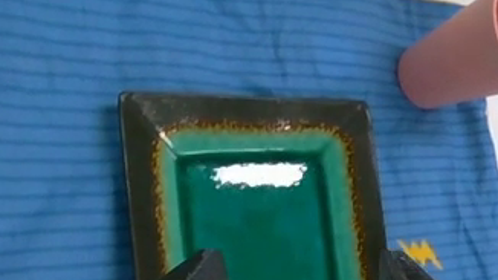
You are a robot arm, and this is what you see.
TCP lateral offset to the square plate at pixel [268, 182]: left: 3 centimetres
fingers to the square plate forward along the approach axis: 21 centimetres
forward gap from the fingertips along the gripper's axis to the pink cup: 30 centimetres
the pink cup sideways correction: right: 12 centimetres
